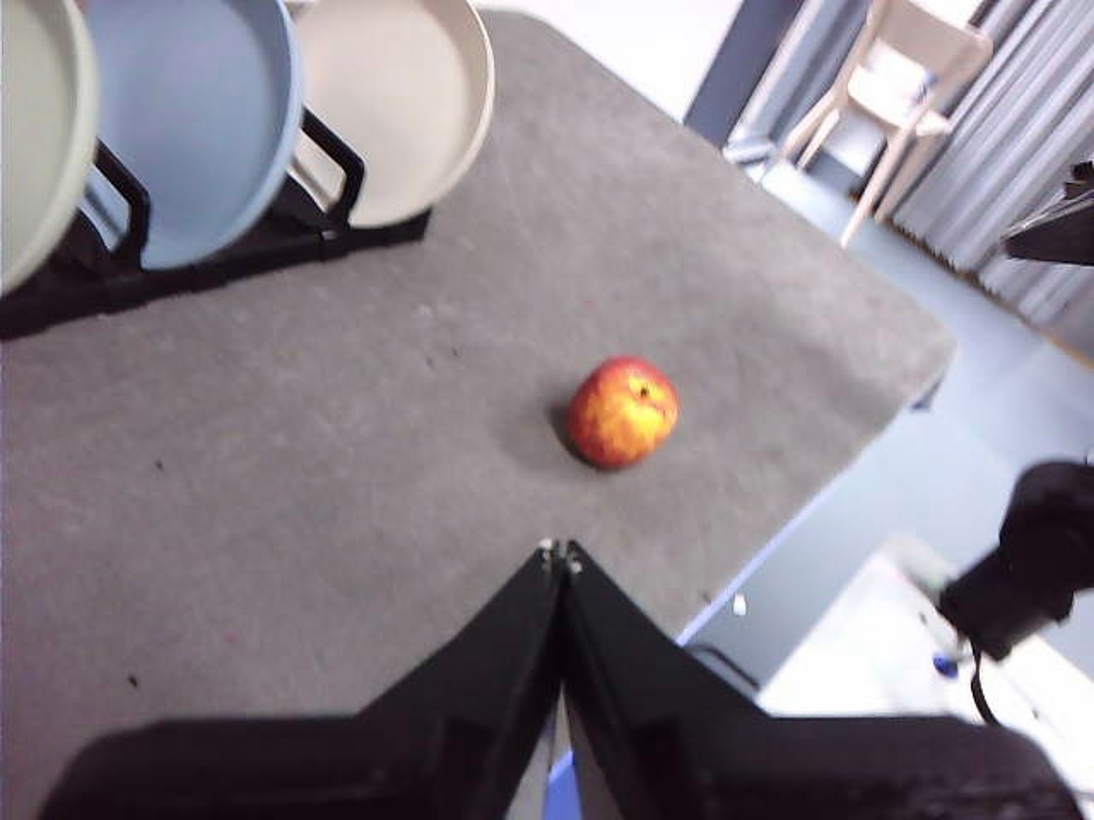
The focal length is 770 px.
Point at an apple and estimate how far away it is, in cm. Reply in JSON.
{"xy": [623, 414], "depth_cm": 51.1}
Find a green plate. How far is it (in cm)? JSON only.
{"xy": [33, 130], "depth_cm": 40.4}
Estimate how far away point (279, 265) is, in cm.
55.9
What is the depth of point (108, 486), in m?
0.402
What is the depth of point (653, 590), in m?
0.492
